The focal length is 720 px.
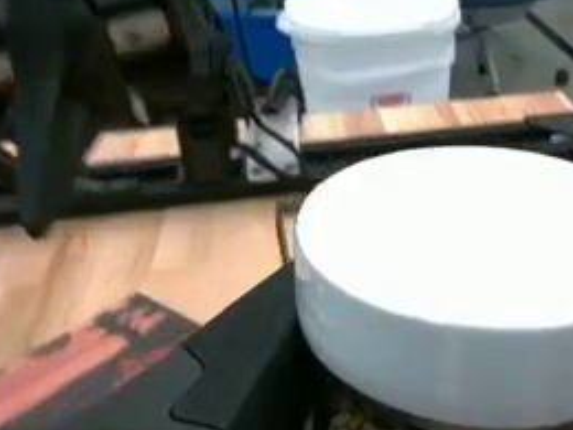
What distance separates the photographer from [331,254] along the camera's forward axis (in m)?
0.078

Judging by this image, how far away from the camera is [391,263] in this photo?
7.5 centimetres

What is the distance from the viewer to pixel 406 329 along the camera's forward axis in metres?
0.068

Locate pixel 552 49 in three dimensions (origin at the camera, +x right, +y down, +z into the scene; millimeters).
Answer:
(1160, -722, 2946)

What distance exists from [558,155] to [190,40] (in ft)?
1.530

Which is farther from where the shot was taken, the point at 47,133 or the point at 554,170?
the point at 47,133

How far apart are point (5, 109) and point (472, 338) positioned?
0.274m

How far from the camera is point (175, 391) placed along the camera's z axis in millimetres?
68

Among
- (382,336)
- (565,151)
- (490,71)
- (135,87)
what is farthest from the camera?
(490,71)

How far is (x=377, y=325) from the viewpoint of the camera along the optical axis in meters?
0.070

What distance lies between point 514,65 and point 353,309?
2998mm

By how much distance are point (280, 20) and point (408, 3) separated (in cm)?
31.5

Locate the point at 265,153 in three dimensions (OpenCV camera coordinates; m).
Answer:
(-0.017, -0.059, 0.690)

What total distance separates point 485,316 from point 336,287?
16 mm

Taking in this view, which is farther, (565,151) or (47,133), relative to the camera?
(565,151)

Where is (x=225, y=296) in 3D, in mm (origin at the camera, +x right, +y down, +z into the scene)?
(-43, 61, 556)

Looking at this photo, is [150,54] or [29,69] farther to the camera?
[150,54]

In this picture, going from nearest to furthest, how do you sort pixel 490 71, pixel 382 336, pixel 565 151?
pixel 382 336
pixel 565 151
pixel 490 71

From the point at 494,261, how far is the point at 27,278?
58.2 cm

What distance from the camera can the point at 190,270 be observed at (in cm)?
58.9

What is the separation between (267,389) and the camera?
0.072 metres

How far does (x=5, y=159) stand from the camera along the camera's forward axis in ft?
2.165

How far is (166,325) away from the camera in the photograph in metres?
0.525
